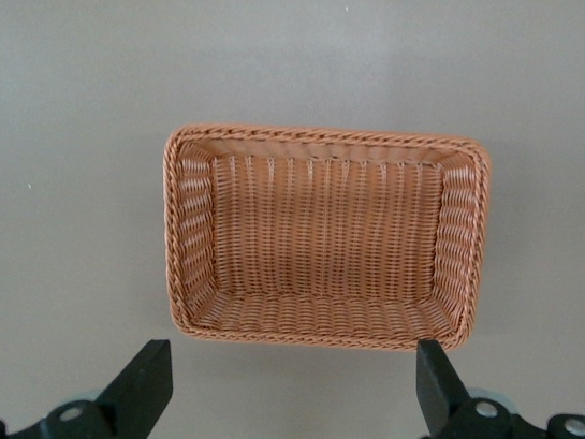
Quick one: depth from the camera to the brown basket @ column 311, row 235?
50.9 centimetres

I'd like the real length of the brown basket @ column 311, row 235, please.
34.0 centimetres

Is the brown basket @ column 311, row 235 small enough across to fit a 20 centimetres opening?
No

